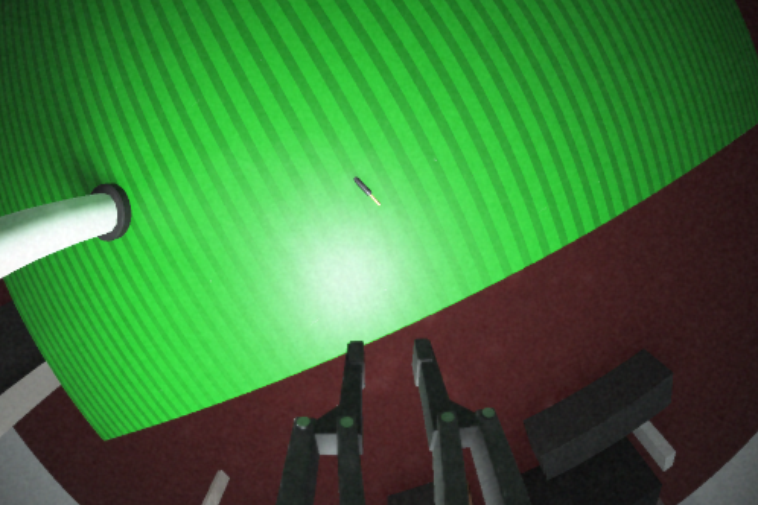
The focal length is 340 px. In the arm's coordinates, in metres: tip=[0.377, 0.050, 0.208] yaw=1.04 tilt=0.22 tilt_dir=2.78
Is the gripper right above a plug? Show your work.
Plug: at (366, 189)
Going straight down, the gripper lands at: (380, 237)
Gap right in the picture ≈ -0.016 m
Gap up in the picture ≈ 0.061 m
Picture right, in the arm's axes = (cos(yaw), sin(yaw)) = (cos(1.04), sin(1.04)) = (0.506, 0.862)
Picture up, in the arm's axes = (-sin(yaw), cos(yaw)) = (-0.862, 0.506)
Move = gap right × picture right + gap up × picture up = -0.016 × (0.506, 0.862) + 0.061 × (-0.862, 0.506) = (-0.061, 0.017) m
Goal = tip + move = (0.377, 0.050) + (-0.061, 0.017) = (0.316, 0.067) m
Length of the move = √((-0.061)² + 0.017²) = 0.063 m
Lined up (within 0.02 m)? 0.063 ≥ 0.02, so no
